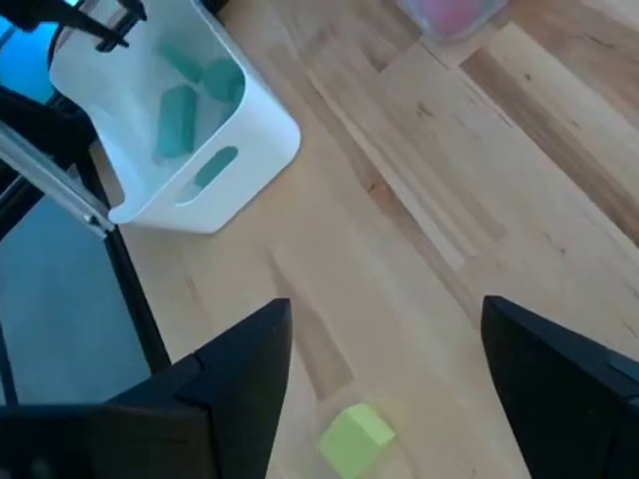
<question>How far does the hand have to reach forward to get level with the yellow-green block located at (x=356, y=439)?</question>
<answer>9.5 centimeters or so.</answer>
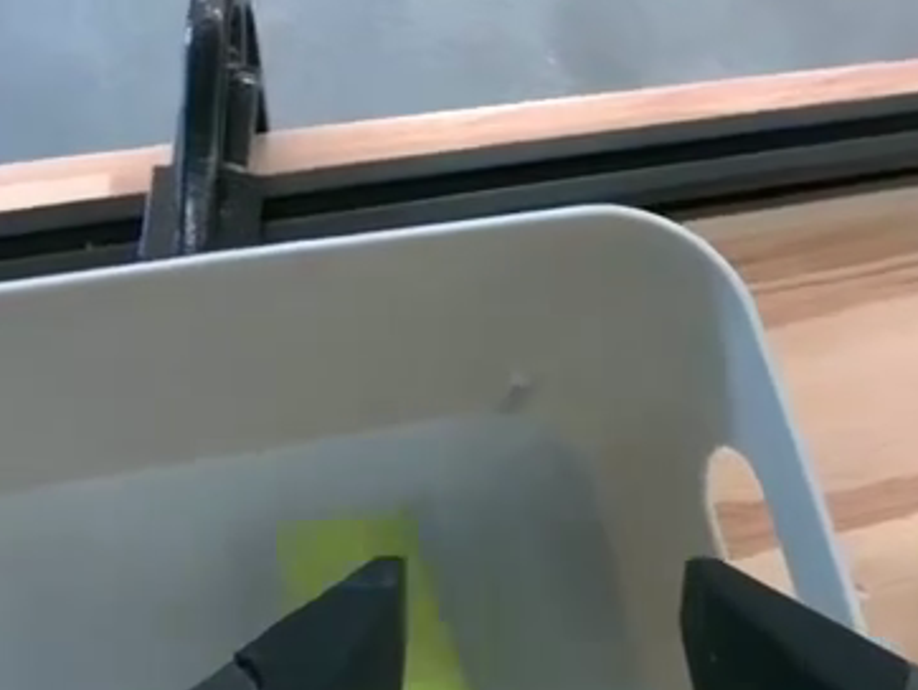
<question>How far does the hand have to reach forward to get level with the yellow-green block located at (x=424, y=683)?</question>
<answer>5.4 centimeters or so.</answer>
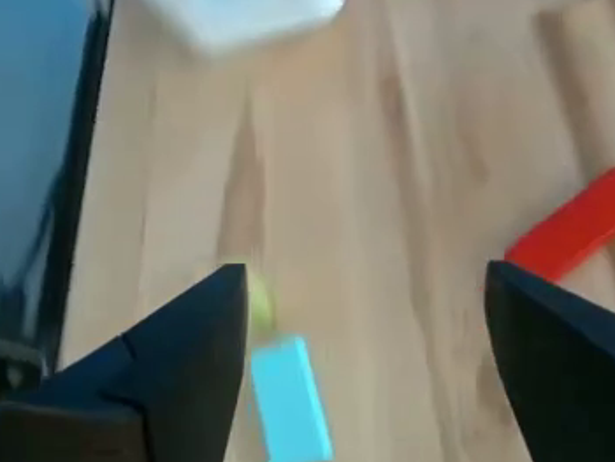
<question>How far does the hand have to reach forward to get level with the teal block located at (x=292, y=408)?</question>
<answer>12.3 centimeters or so.</answer>
